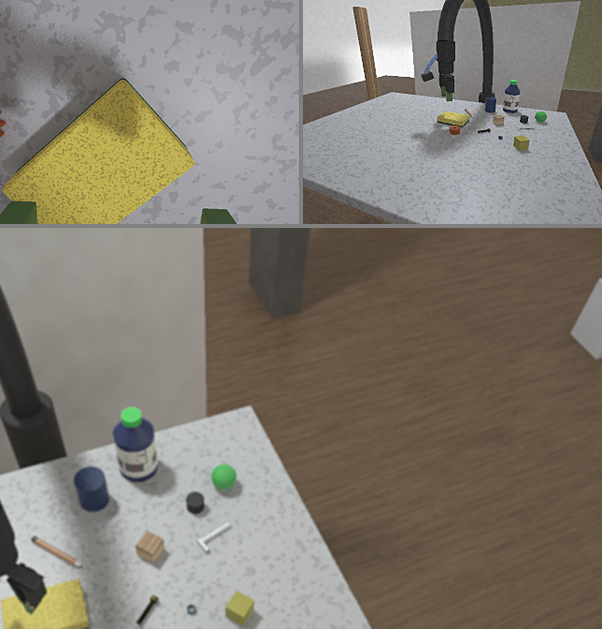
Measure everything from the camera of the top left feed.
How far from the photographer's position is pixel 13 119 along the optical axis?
0.168 metres

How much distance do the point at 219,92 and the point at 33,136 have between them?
5.29 inches

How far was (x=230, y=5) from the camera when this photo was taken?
0.525 ft

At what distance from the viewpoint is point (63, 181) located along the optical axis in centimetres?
15.6

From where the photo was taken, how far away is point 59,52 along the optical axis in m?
0.158

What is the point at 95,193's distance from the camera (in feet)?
0.528

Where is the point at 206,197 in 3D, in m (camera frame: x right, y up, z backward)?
(0.043, -0.067, -0.199)

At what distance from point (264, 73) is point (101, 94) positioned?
0.363ft

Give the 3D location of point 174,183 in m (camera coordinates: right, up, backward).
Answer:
(0.019, -0.055, -0.193)

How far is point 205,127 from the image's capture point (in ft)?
0.597

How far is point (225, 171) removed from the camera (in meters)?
0.193

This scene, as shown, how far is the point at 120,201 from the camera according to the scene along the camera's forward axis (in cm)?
16.4

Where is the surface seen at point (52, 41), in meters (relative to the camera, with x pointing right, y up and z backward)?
(-0.063, 0.046, -0.156)

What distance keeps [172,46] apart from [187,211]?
0.127 meters

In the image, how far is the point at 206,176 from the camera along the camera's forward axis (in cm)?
19.3
